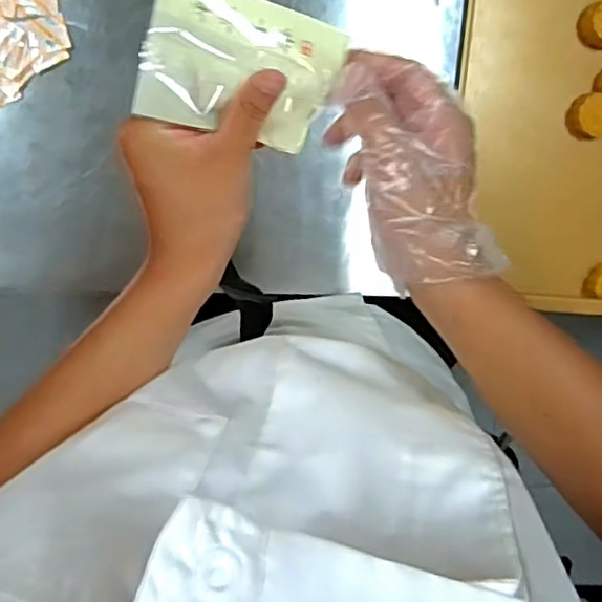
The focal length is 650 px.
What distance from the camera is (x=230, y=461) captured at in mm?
356

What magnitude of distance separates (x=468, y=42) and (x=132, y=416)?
1.745 ft

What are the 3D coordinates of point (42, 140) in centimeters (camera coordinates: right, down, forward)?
(-25.0, -15.9, 63.4)

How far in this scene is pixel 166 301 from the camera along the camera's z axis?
0.381 meters

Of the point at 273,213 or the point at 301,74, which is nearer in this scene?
the point at 301,74

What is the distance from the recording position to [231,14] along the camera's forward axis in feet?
1.128

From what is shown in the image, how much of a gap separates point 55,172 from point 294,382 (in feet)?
1.273

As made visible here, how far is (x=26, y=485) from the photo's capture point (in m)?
0.306

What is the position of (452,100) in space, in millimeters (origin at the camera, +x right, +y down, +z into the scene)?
(84, -112, 345)

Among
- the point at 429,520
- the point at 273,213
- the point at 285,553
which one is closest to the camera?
the point at 285,553

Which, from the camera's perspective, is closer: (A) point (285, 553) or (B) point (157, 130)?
(A) point (285, 553)

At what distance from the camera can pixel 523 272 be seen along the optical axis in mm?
785

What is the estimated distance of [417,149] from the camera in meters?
0.326

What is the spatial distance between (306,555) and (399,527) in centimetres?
11.5

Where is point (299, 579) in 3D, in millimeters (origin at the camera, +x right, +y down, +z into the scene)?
(0, 84, 220)

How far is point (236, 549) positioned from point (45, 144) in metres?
0.532

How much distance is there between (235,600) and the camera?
0.672 feet

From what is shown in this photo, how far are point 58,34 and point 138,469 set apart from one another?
0.464m

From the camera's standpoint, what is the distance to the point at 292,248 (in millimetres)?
687

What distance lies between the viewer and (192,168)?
0.351m

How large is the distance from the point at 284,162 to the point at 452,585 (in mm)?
488

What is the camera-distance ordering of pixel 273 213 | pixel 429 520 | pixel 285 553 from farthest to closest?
pixel 273 213
pixel 429 520
pixel 285 553
